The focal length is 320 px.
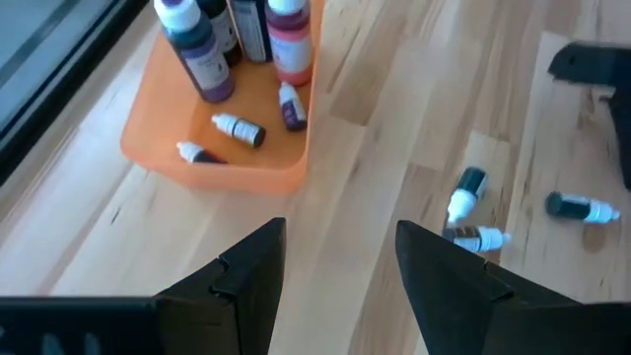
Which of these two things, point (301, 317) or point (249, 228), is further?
point (249, 228)

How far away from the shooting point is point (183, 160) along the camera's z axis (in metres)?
0.279

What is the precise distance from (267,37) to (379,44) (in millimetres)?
120

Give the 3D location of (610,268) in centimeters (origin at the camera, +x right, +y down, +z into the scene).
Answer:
(22.8, 6.9, 24.6)

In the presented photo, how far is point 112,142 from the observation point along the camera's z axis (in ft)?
0.980

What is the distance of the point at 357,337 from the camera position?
235 mm

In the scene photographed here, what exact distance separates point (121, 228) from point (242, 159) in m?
0.116

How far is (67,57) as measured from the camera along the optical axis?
32.5 centimetres

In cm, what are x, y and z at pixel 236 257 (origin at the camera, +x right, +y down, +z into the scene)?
(-1.9, 1.8, 7.3)

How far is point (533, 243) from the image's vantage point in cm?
25.5

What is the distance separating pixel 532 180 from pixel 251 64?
0.285 metres

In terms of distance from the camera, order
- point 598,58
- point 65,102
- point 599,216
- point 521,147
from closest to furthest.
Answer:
point 598,58
point 599,216
point 521,147
point 65,102

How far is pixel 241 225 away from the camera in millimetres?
267

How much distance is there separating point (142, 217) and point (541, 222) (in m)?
0.335

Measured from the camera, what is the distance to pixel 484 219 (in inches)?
10.36

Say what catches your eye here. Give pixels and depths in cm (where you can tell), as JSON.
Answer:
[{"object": "light wooden table", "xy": [394, 118], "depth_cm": 30.2}, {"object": "orange rectangular plastic tray", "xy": [246, 163]}]

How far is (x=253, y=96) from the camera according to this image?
31.2 cm

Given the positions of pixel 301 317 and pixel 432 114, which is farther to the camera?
pixel 432 114
